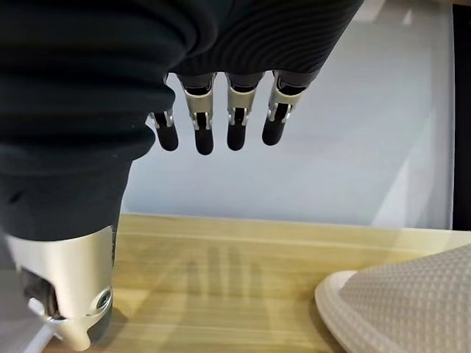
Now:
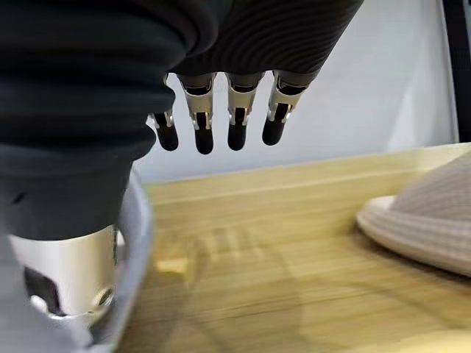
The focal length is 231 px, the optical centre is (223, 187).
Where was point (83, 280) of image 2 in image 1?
on the gripper
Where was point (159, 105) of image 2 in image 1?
on the gripper
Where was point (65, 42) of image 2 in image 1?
on the gripper
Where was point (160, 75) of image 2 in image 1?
on the gripper
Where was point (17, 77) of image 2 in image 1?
on the gripper
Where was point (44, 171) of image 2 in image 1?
on the gripper
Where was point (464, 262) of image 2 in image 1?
out of view
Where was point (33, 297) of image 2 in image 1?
on the gripper
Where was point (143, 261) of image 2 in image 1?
hidden
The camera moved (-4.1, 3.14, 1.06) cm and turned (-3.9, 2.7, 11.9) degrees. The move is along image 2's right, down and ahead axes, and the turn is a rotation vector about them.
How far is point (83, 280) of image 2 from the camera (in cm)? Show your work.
Same point in image 1: it moves with the camera, so can't triangulate
Depth: about 6.5 cm
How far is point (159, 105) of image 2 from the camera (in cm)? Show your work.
Same point in image 1: it moves with the camera, so can't triangulate
Depth: about 5.8 cm
